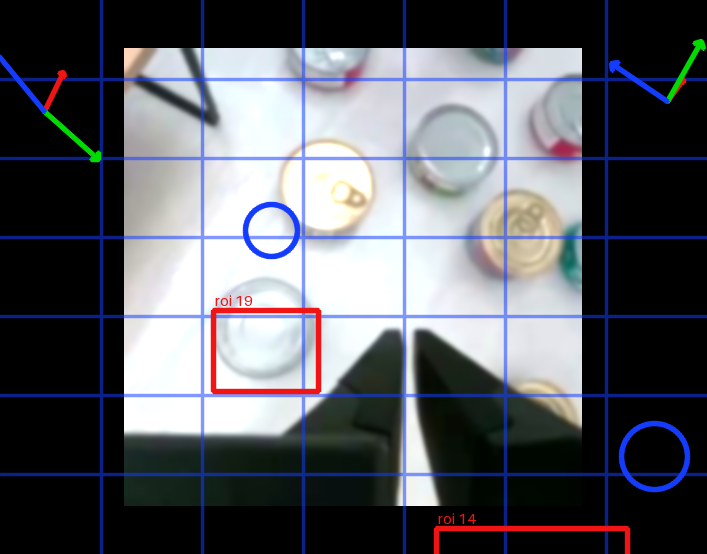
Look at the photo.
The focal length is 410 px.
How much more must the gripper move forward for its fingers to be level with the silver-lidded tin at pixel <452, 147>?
Roughly 337 mm
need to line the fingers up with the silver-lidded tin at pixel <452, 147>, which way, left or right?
Right
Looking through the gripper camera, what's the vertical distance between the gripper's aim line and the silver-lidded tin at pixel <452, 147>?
40 mm up
